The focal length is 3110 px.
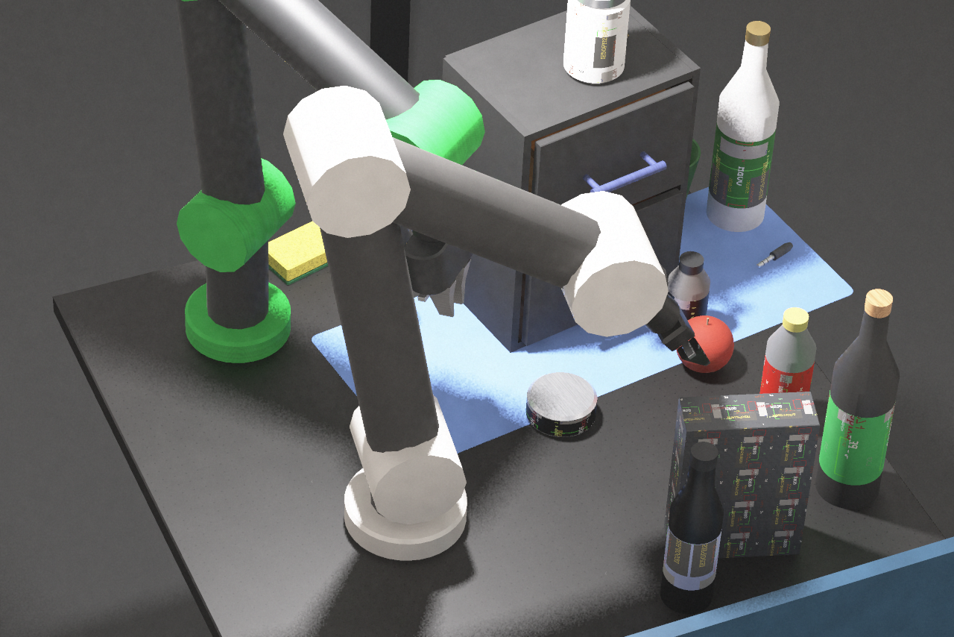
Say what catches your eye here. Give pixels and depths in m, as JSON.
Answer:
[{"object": "bottle", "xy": [859, 412], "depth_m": 3.560}, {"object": "sponge", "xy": [297, 253], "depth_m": 3.919}]

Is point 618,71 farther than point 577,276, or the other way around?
point 618,71

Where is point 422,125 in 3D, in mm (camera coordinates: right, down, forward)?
(-60, -213, 3426)

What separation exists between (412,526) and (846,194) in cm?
208.1

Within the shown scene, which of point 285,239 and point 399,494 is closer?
point 399,494

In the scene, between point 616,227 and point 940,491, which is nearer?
point 616,227

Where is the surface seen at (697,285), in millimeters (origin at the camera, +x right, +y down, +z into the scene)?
(271, -41, 3814)

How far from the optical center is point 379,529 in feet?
11.68

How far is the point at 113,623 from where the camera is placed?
183.13 inches

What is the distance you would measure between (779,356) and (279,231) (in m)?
1.80

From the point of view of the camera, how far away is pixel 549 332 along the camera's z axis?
3842 mm

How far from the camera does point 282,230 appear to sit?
5.33 metres

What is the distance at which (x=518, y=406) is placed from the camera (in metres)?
3.77

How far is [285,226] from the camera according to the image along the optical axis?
533.9cm

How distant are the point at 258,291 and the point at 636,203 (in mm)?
498

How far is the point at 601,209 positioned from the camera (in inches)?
132.94

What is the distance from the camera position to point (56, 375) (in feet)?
16.54

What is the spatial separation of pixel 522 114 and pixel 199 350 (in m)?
0.51
